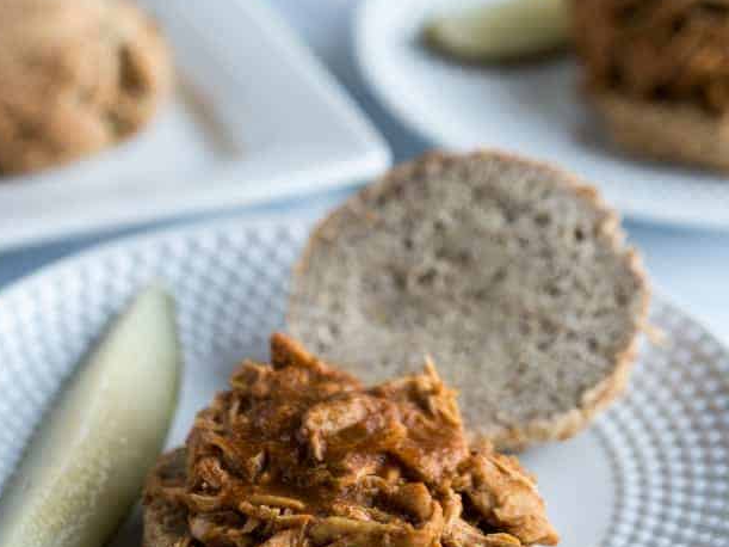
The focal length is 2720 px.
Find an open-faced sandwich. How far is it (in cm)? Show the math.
Location: (335, 512)
Opposite edges: (146, 501), (551, 528)
Size in pixels = √((551 - 146)² + (528 - 501)²) = 406 px
True size ≈ 8.9 cm
Distance from the camera = focal length · true size / size in pixels = 2720 · 8.9 / 406 = 59.6 cm
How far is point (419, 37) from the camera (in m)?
0.818
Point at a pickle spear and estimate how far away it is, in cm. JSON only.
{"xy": [84, 459], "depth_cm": 62.3}
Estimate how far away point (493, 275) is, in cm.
67.0
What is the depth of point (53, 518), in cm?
60.9
